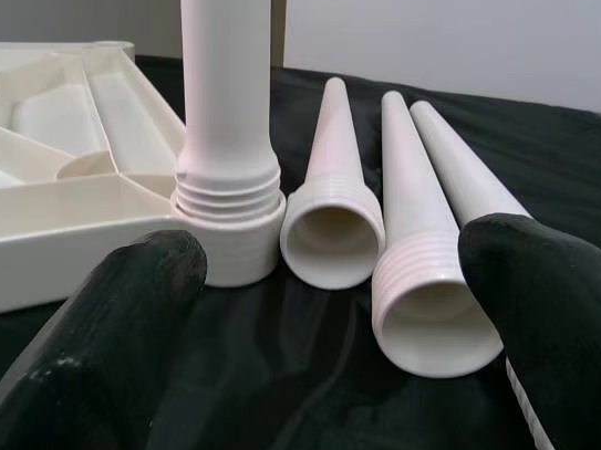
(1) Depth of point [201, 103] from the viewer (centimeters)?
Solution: 17.0
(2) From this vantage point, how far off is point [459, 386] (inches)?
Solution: 6.2
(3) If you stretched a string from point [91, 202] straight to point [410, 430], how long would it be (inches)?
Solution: 6.6
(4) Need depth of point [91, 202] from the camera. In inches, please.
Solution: 8.3
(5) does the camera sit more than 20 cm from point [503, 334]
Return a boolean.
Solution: False
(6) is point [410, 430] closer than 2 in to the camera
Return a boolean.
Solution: False
